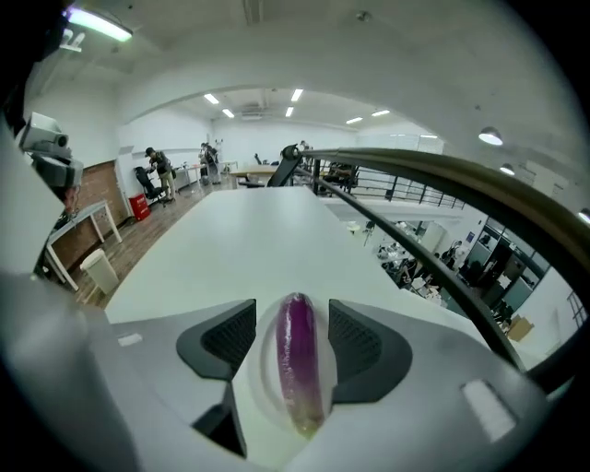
How far is the spot at pixel <293, 158> from me, looking through this camera, in cm? -> 142 cm
How far is the spot at pixel <191, 137> from me, looking through this camera, in cm? -> 442 cm
How far is the spot at pixel <286, 323> from me, looking through this camera, in cm? -> 13 cm
How far is the spot at pixel <300, 250> from me, looking through this camera, in cm? -> 33 cm
How far is the spot at pixel <194, 135> from me, looking through this camera, in cm? -> 461 cm
